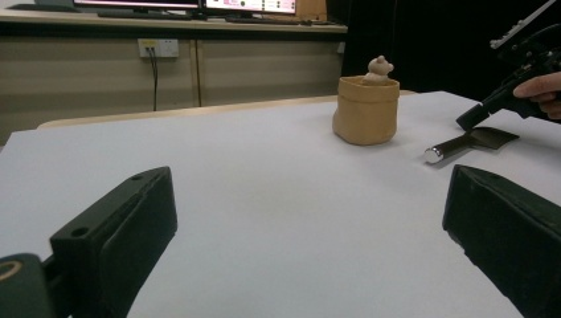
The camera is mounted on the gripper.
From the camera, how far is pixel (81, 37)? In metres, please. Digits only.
1.171
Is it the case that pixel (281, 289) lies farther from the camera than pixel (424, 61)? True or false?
False.
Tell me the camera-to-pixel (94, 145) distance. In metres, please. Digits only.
0.334
